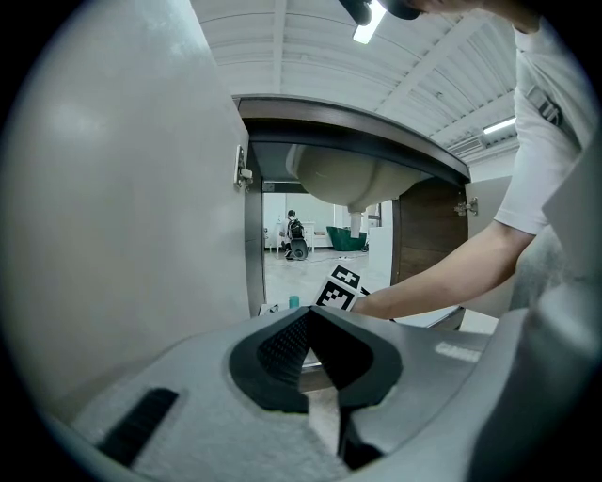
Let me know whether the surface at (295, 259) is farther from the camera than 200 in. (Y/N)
N.
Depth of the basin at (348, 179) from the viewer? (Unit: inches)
It's roughly 15.1 in from the lens.
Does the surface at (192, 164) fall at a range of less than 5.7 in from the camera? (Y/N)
Y.
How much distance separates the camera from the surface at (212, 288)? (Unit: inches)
About 4.9 in.
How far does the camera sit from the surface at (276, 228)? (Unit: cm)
The camera is 404.9 cm from the surface at (276, 228).
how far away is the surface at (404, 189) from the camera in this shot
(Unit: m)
0.428 m or so.
